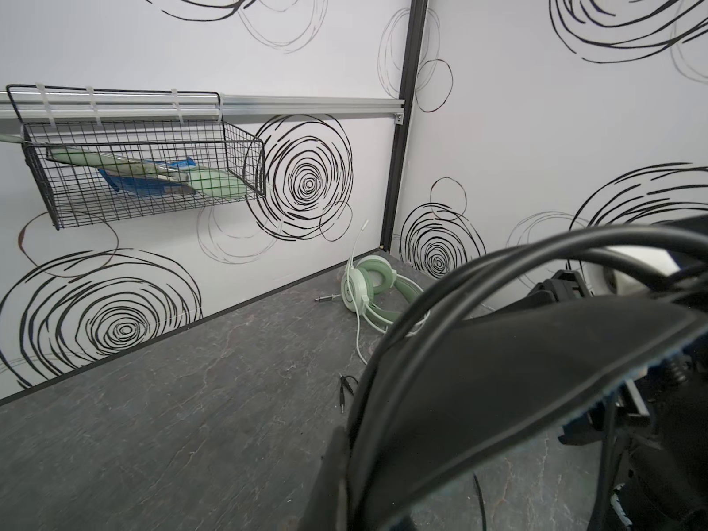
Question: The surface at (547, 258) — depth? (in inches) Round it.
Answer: roughly 3 inches

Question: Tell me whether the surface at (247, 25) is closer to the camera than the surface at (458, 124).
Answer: yes

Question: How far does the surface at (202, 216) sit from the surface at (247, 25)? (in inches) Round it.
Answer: roughly 14 inches

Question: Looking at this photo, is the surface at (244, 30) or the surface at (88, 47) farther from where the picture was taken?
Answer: the surface at (244, 30)

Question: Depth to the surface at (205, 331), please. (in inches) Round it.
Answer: roughly 26 inches

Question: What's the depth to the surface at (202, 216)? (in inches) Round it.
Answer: roughly 25 inches

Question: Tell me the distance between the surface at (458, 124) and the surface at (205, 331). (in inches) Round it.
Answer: roughly 30 inches

